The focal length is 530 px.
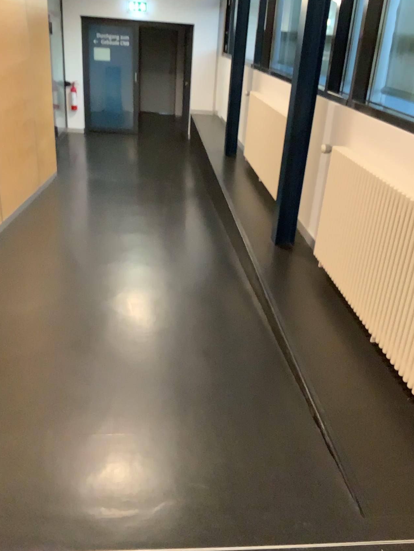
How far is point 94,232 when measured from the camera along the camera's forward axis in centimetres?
478

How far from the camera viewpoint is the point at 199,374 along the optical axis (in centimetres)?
259

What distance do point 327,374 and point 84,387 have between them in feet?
3.76

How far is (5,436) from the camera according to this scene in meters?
2.07

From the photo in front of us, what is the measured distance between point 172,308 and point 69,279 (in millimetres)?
848

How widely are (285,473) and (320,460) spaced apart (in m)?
0.16

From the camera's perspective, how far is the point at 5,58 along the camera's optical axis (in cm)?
461

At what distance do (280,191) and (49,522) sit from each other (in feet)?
9.57

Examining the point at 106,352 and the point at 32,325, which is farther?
the point at 32,325

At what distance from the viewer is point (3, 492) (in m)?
1.78

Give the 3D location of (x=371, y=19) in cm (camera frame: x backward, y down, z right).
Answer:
(-351, -171, 110)

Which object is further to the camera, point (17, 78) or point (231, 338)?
point (17, 78)

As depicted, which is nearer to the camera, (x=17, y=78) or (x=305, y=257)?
(x=305, y=257)

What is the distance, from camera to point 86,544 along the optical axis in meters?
1.60

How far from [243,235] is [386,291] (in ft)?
6.37

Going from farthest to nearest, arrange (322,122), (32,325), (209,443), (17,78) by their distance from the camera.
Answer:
(17,78)
(322,122)
(32,325)
(209,443)

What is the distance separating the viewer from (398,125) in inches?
107

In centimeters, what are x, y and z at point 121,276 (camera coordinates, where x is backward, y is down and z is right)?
(-379, 1, -62)

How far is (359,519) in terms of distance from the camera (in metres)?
1.74

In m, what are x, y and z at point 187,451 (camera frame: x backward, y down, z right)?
(-2.04, 0.68, -0.08)

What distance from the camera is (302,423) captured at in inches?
88.2

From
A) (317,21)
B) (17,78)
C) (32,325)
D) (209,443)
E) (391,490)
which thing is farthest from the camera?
(17,78)

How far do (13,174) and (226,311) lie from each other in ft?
8.87
